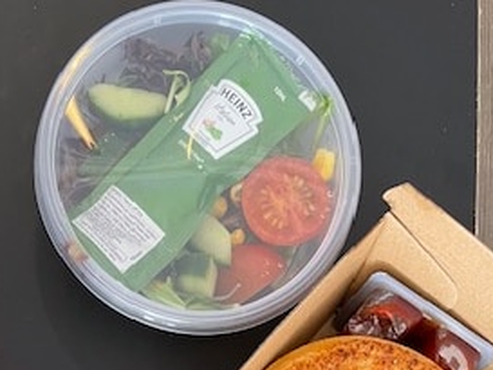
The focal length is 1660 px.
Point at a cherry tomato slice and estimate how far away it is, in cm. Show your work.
Pixel: (286, 201)
Edges: (255, 168), (316, 233)
Size in the image = √((316 - 255)² + (233 - 168)²) = 89 px
Actual size ≈ 3.4 cm
Distance = focal length × actual size / size in the image = 1660 × 3.4 / 89 = 63.4 cm
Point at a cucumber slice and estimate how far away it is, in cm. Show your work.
Pixel: (127, 103)
Edges: (89, 96), (163, 111)
Size in the image = √((163 - 89)² + (111 - 96)²) = 76 px
Actual size ≈ 2.9 cm
Distance = focal length × actual size / size in the image = 1660 × 2.9 / 76 = 63.3 cm
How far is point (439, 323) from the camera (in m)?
0.607
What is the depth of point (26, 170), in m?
0.631
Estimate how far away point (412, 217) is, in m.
0.569
